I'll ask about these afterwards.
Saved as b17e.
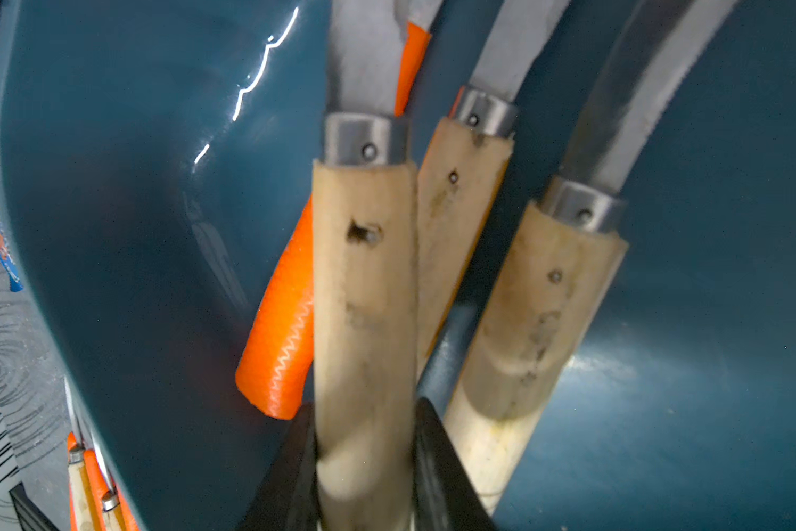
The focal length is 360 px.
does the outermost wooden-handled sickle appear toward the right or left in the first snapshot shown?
Right
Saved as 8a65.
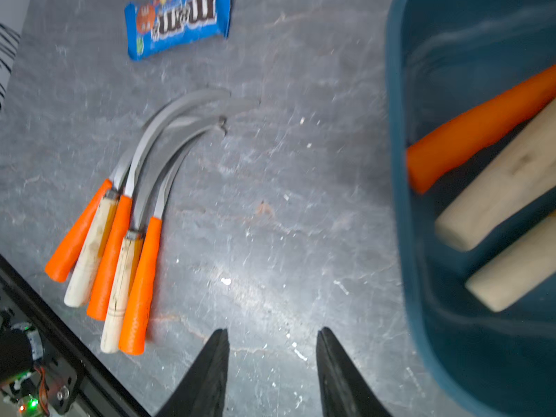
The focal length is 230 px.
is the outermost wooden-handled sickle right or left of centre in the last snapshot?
Left
